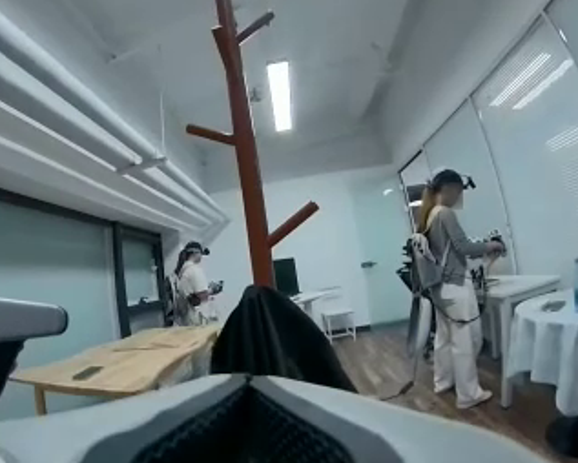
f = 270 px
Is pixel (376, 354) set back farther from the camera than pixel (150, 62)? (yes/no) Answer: Yes.
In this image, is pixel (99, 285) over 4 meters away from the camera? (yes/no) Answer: No.
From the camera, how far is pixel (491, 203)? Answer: Around 2.55 meters.
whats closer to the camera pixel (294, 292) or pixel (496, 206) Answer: Pixel (496, 206).
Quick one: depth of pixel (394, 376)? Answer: Around 2.51 meters.
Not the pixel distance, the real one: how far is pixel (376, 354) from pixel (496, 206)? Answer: Around 2.15 meters.
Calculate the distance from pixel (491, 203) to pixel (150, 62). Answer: Around 3.85 meters.
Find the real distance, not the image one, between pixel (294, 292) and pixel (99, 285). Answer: Around 2.38 meters.
